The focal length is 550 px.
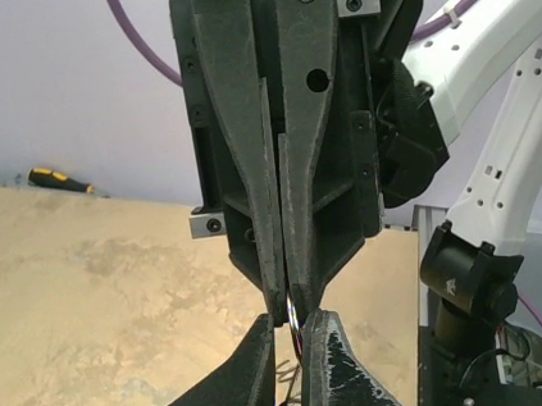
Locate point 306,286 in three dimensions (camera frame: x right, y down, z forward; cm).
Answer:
(1.0, 2.2, 14.3)

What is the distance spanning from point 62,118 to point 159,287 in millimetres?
367

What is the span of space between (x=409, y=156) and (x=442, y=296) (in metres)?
0.244

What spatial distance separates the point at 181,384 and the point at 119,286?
0.192 metres

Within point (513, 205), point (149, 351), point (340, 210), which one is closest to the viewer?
point (340, 210)

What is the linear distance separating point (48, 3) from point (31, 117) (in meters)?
0.187

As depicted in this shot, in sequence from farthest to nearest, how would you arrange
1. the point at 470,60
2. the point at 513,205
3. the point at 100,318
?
1. the point at 100,318
2. the point at 513,205
3. the point at 470,60

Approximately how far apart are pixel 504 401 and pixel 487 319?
8.9 centimetres

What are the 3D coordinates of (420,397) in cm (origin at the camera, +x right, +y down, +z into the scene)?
(14.9, 19.3, 52.4)

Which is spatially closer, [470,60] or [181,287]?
[470,60]

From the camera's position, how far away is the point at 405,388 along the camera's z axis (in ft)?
1.769

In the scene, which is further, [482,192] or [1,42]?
[1,42]

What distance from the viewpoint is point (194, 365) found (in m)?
0.572

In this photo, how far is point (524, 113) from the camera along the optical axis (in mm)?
442

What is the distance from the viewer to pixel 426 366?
0.556 metres

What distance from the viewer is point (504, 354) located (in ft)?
1.773

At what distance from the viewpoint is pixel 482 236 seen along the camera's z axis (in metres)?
0.470

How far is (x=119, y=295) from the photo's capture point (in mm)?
677

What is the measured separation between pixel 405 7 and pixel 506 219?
24.5cm

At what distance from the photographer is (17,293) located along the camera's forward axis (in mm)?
682

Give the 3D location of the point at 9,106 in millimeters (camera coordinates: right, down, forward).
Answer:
(-405, -148, 913)

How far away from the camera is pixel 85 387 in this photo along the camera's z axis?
21.77 inches

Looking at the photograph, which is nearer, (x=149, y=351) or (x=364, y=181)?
(x=364, y=181)
